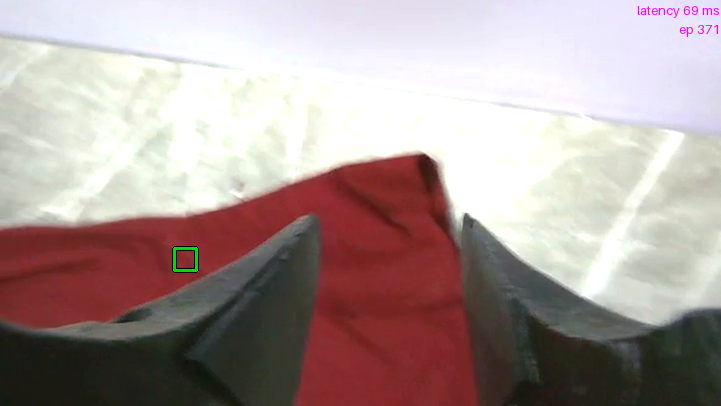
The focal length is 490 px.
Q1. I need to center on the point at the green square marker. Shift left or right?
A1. Should be left.

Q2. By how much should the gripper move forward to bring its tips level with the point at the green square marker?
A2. 9.3cm.

